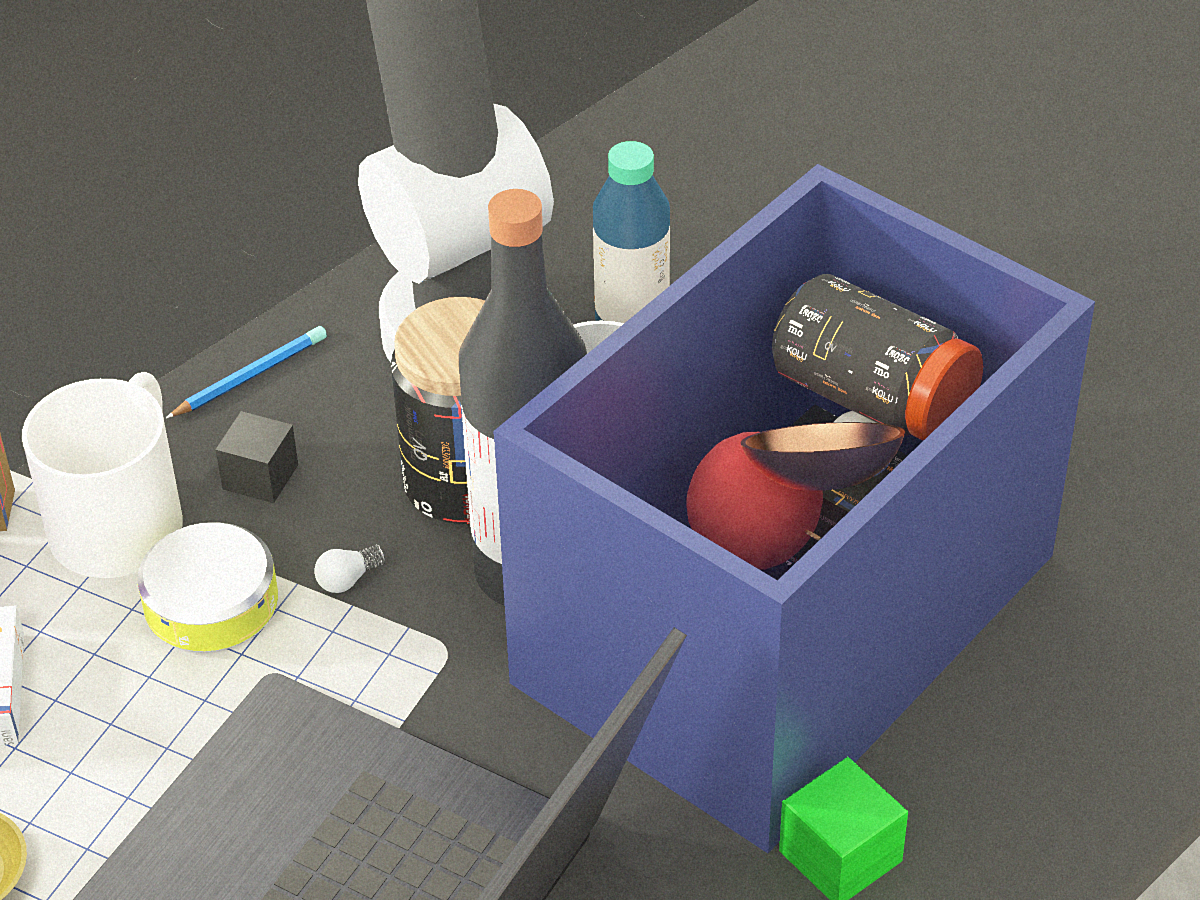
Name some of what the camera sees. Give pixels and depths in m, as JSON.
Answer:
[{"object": "can", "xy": [208, 587], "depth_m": 1.572}, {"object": "cube", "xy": [842, 831], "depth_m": 1.418}]

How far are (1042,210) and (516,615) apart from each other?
1.930ft

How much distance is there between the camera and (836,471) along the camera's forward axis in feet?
4.711

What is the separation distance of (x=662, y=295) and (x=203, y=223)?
0.757m

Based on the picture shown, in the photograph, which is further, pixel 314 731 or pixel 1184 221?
pixel 1184 221

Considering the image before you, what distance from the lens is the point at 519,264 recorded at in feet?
4.674

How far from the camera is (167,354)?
218.5cm

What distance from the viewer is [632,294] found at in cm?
173.8

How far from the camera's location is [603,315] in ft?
5.789

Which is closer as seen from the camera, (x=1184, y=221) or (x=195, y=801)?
(x=195, y=801)

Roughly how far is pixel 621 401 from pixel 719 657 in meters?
0.180

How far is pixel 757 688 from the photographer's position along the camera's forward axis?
137.4 centimetres

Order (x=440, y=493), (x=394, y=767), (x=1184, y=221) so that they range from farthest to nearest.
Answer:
1. (x=1184, y=221)
2. (x=440, y=493)
3. (x=394, y=767)

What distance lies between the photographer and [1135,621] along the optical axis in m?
1.588

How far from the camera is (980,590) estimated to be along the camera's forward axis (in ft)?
5.079

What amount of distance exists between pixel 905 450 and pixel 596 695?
11.38 inches

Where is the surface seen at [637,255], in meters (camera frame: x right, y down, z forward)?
(0.025, -0.131, 1.713)

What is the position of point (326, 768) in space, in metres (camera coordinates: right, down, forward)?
(-0.162, 0.189, 1.501)
